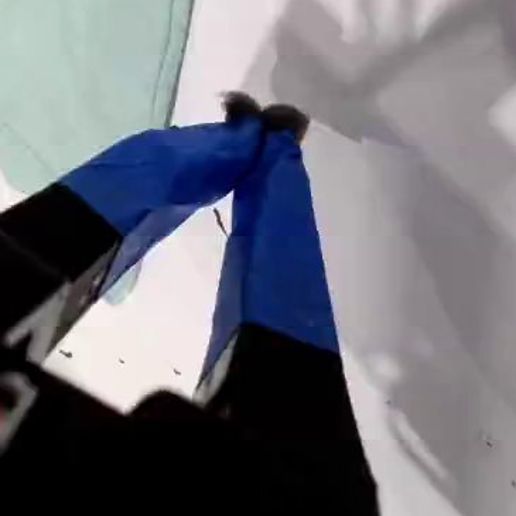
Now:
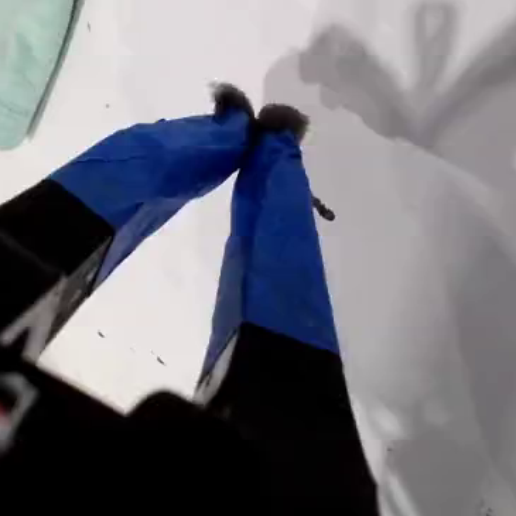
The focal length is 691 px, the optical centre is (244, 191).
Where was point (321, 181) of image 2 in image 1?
hidden
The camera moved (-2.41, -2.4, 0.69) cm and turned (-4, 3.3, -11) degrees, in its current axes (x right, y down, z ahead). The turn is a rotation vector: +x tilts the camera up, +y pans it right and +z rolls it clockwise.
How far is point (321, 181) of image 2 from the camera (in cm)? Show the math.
Match in image 1: hidden, so can't triangulate
Depth by eye ≈ 21.8 cm
